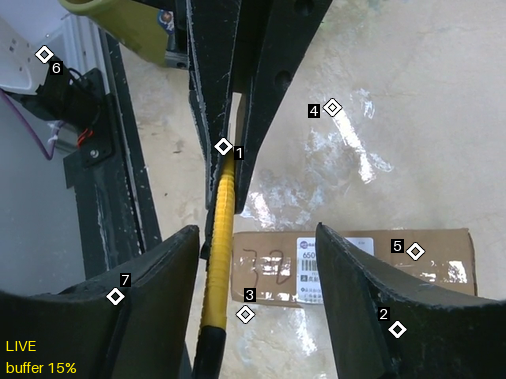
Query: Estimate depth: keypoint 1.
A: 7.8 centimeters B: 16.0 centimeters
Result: B
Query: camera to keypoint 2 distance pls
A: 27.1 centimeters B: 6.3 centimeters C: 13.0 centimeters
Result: B
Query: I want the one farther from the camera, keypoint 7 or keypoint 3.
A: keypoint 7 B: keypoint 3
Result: B
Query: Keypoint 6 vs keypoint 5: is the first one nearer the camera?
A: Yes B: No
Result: B
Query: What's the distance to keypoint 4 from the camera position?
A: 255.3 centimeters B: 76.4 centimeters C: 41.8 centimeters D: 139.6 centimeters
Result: C
